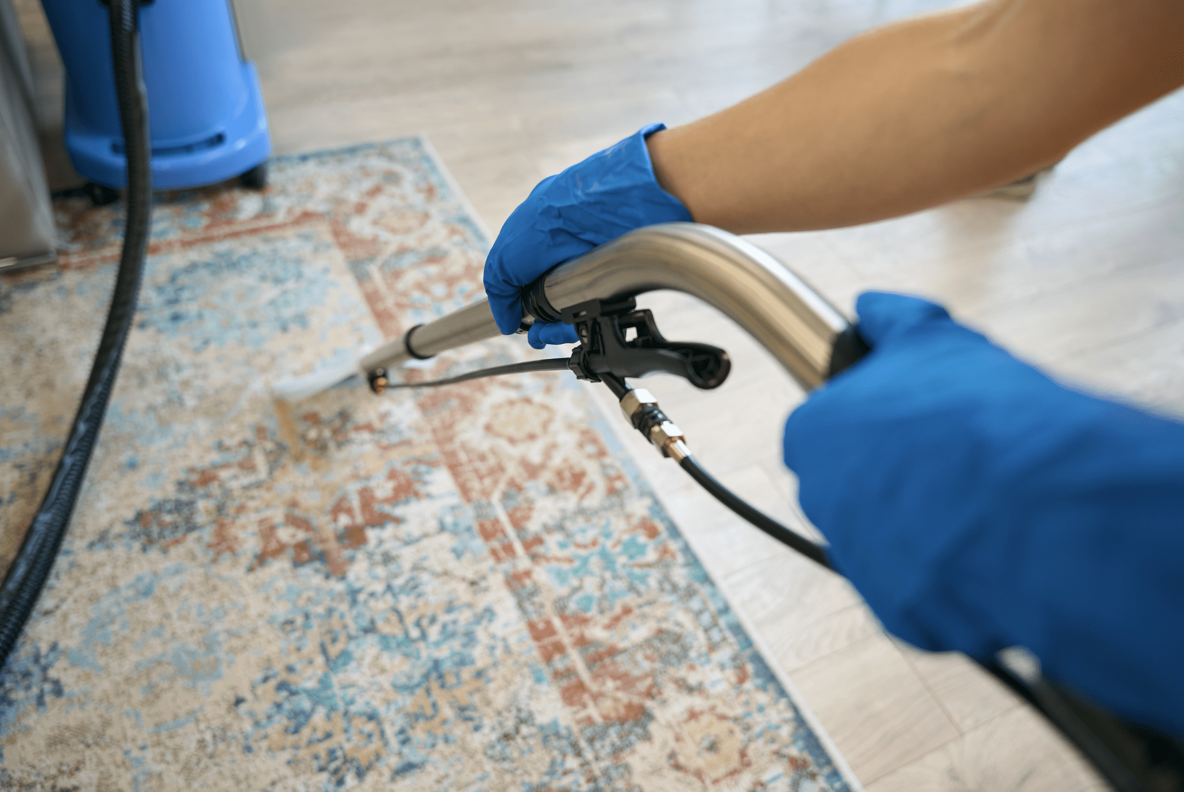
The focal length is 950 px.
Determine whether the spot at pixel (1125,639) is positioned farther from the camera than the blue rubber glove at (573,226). nope
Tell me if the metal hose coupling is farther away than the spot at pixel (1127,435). yep
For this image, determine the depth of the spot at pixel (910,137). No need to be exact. 0.48 meters
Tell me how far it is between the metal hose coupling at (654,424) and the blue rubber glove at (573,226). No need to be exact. 0.14 meters
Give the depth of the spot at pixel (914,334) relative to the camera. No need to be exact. 0.37 meters
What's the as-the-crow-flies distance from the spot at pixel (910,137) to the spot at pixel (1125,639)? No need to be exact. 0.29 meters
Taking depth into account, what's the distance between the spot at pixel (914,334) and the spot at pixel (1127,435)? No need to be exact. 0.09 meters
